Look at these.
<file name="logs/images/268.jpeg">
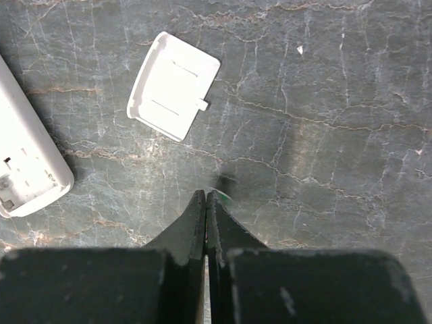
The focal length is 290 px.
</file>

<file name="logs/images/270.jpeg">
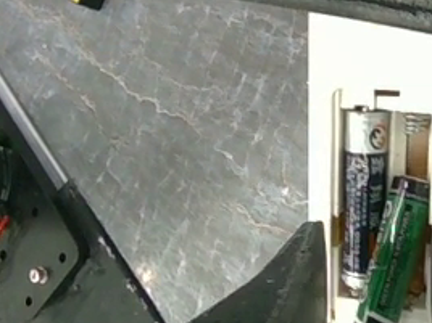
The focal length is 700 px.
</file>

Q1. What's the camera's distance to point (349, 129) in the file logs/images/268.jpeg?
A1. 0.150 metres.

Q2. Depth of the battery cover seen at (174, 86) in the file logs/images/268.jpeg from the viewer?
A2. 0.156 metres.

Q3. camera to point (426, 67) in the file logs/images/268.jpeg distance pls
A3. 0.138 metres.

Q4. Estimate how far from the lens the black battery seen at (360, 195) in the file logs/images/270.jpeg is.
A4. 0.152 metres.

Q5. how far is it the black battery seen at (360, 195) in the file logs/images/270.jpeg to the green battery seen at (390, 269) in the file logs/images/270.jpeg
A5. 0.018 metres.

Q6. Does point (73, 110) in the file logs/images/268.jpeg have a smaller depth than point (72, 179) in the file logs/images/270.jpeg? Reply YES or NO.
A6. YES.

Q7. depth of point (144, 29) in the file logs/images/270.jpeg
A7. 0.452 metres.

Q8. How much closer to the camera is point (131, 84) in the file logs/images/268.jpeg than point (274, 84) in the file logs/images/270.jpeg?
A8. 0.221 metres.

